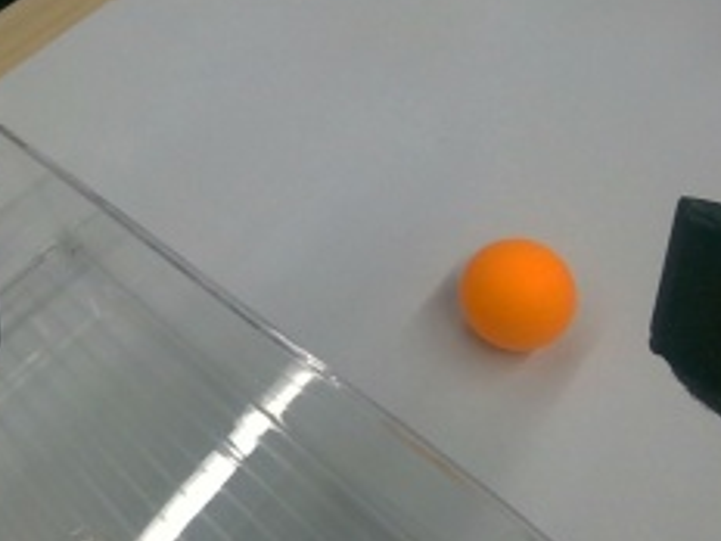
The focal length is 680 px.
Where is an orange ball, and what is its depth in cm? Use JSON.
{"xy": [517, 284], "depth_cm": 23.6}
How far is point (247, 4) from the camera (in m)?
0.428
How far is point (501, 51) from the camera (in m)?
0.367
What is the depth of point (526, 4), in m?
0.390
